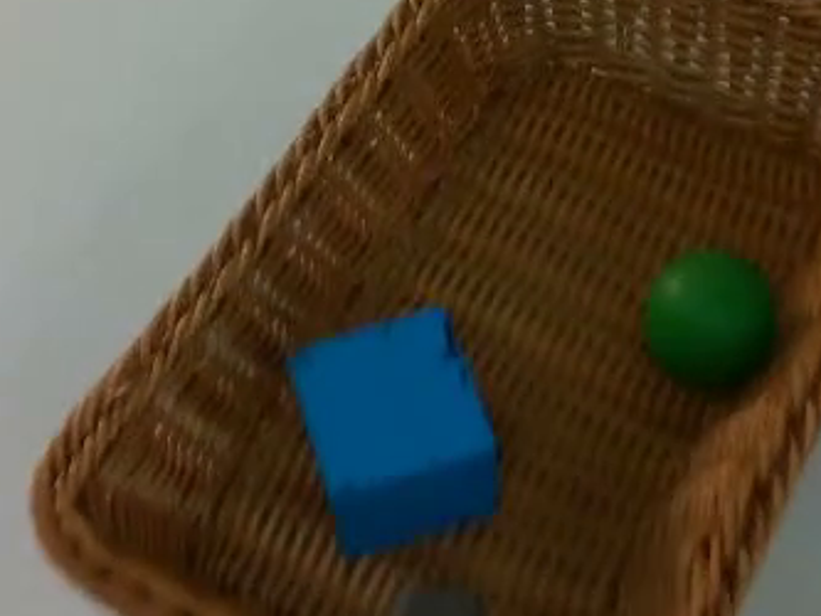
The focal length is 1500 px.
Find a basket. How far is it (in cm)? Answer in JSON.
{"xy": [592, 92], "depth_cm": 55.9}
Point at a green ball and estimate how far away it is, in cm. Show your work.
Location: (708, 319)
Endpoints: (708, 250), (708, 385)
Apparent size = 385 - 250 = 135 px
Actual size: about 4.3 cm
Depth = focal length * actual size / apparent size = 1500 * 4.3 / 135 = 47.8 cm
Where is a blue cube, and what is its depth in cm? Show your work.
Location: (390, 405)
Endpoints: (367, 325), (429, 533)
Apparent size = sqrt((429 - 367)^2 + (533 - 325)^2) = 217 px
Actual size: about 6.7 cm
Depth = focal length * actual size / apparent size = 1500 * 6.7 / 217 = 46.3 cm
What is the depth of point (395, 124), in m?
0.516
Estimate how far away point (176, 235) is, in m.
0.545
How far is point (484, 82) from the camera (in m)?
0.553
